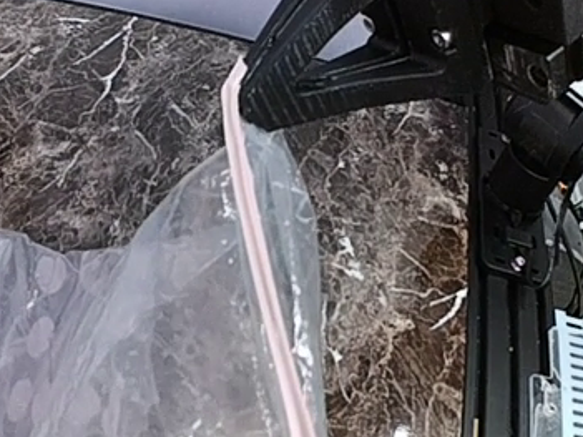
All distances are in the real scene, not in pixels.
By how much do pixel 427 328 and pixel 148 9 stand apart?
54.8 centimetres

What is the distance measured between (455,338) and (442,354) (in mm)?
21

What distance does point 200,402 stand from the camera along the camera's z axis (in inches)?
14.35

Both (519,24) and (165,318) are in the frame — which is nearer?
(519,24)

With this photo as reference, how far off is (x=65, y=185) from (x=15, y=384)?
0.601ft

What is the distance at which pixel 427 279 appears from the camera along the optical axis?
0.468 meters

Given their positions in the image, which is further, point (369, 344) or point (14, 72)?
point (14, 72)

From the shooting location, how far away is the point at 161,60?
595mm

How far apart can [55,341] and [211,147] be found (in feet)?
0.764

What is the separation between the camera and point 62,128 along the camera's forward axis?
1.652ft

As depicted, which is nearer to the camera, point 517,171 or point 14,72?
point 517,171

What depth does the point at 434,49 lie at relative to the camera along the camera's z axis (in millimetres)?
168

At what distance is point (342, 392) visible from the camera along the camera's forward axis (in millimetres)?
389

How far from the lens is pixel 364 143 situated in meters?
0.564

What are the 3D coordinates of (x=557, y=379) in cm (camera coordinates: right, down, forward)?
(21.9, 13.2, 42.2)

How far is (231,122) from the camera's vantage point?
0.157 metres

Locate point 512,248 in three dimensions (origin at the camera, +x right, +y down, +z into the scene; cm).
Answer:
(20.3, 2.7, 49.8)

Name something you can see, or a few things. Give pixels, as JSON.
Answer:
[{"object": "zipper", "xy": [274, 314]}]
